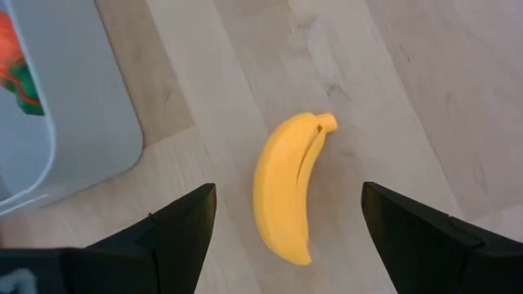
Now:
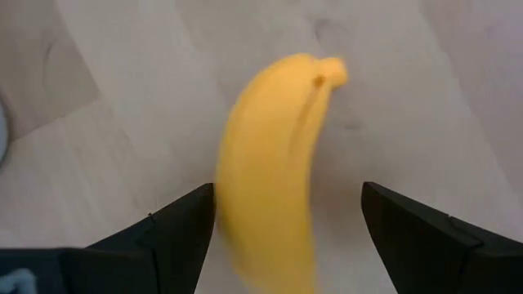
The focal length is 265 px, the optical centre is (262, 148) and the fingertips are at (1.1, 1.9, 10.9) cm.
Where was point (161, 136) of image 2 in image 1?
[227, 152]
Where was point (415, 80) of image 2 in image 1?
[392, 128]
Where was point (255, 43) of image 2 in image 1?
[288, 96]
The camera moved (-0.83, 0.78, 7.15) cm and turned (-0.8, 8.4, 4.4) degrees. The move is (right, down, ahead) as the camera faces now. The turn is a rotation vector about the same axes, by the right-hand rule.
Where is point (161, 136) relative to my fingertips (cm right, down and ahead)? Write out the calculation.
Match in image 1: (227, 152)
Lens distortion: small
Without the rotation = (227, 152) rotated by (0.8, -8.4, -4.4) degrees = (187, 153)
Shift in x = 187 − 161 = 26 px
Pixels from centre = 187 − 262 = -75 px
Depth = (focal length × move right − pixels from centre × move ahead) ÷ shift = (265 × (-0.83) − (-75) × 7.15) ÷ 26 = (-219.95 − (-536.25)) ÷ 26 = 316.3 ÷ 26 = 12.2 cm
Right of the camera = (x − centre x) × depth ÷ focal length = (161 − 262) × 12.2 ÷ 265 = -4.6 cm
Down from the camera = (y − centre y) × depth ÷ focal length = (136 − 148) × 12.2 ÷ 265 = -0.6 cm
From the fingertips = (right, down, depth) − fingertips = (-4.6, -0.6, 12.2) − (1.1, 1.9, 10.9) = (-5.7, -2.5, 1.3) cm
Would the fingertips close on that exact spot? no
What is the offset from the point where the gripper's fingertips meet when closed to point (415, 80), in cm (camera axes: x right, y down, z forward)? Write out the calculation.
Match in image 1: (392, 128)
Lens distortion: small
Without the rotation = (392, 128) rotated by (0.8, -8.4, -4.4) degrees = (345, 118)
Shift in x = 345 − 415 = -70 px
Pixels from centre = 345 − 262 = 83 px
Depth = (focal length × move right − pixels from centre × move ahead) ÷ shift = (265 × (-0.83) − 83 × 7.15) ÷ (-70) = (-219.95 − 593.45) ÷ (-70) = -813.4 ÷ (-70) = 11.6 cm
Right of the camera = (x − centre x) × depth ÷ focal length = (415 − 262) × 11.6 ÷ 265 = 6.7 cm
Down from the camera = (y − centre y) × depth ÷ focal length = (80 − 148) × 11.6 ÷ 265 = -3.0 cm
From the fingertips = (right, down, depth) − fingertips = (6.7, -3.0, 11.6) − (1.1, 1.9, 10.9) = (5.6, -4.9, 0.7) cm
Would the fingertips close on that exact spot? no
